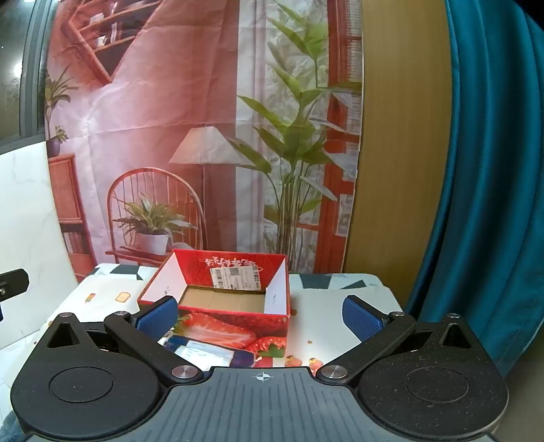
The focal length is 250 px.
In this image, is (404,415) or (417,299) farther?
(417,299)

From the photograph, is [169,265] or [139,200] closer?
[169,265]

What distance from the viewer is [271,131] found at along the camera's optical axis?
2.392 feet

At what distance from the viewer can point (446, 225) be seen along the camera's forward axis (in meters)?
0.58

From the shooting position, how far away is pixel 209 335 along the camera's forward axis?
0.48 m

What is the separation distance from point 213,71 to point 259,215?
499 mm

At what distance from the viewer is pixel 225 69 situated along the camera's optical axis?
0.65 meters

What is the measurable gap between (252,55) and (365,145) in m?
0.45

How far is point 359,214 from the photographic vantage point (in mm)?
810

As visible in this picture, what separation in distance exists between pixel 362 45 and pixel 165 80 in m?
0.64

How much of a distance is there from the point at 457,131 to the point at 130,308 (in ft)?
3.29

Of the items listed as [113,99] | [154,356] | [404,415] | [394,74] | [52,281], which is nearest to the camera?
[404,415]

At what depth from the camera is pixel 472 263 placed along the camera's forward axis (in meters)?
0.39

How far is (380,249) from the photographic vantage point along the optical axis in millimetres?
797

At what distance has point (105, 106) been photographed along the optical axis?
69.8 cm

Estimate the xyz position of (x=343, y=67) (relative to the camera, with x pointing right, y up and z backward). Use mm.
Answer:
(254, 517, -621)

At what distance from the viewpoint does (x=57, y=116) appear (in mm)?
701

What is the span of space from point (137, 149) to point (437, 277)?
0.97m

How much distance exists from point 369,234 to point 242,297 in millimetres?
471

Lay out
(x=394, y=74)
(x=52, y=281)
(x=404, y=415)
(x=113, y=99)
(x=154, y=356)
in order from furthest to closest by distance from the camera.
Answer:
(x=52, y=281)
(x=113, y=99)
(x=394, y=74)
(x=154, y=356)
(x=404, y=415)

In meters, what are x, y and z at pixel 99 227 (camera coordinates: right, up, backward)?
(-0.665, 0.041, -0.907)

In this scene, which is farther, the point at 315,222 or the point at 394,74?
the point at 315,222

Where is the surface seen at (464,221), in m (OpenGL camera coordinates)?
(0.425, 0.033, -0.403)
